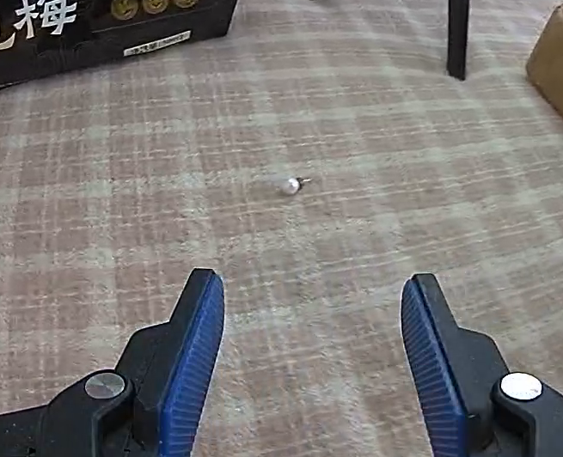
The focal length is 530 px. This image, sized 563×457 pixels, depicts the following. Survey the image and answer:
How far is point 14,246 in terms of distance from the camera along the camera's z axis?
0.753ft

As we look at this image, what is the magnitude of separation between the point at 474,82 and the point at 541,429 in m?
0.329

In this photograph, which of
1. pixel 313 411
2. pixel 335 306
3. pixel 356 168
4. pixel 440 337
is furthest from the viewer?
pixel 356 168

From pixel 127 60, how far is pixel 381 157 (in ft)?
0.565

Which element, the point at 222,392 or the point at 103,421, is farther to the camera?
the point at 222,392

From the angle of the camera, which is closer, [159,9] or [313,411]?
[313,411]

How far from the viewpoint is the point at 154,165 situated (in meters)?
0.270

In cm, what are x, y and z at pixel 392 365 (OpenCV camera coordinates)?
(4.7, 6.0, 22.0)

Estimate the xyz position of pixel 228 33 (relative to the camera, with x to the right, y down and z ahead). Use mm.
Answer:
(-38, -134, 348)

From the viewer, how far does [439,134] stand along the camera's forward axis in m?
0.311

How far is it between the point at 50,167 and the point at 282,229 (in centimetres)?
12.6

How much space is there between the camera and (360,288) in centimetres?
24.2

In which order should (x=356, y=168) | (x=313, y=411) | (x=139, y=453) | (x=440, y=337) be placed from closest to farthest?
1. (x=139, y=453)
2. (x=440, y=337)
3. (x=313, y=411)
4. (x=356, y=168)

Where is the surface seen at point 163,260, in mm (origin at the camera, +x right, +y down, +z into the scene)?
(-54, 15, 239)

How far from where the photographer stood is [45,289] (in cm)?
22.0

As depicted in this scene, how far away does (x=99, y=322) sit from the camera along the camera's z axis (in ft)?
0.709

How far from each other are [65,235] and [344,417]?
149mm

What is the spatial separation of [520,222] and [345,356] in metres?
0.131

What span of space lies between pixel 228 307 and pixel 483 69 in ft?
0.874

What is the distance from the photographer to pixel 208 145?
283 mm

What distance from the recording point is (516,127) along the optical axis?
12.74 inches

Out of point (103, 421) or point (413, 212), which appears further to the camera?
point (413, 212)

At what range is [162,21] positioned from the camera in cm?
30.5
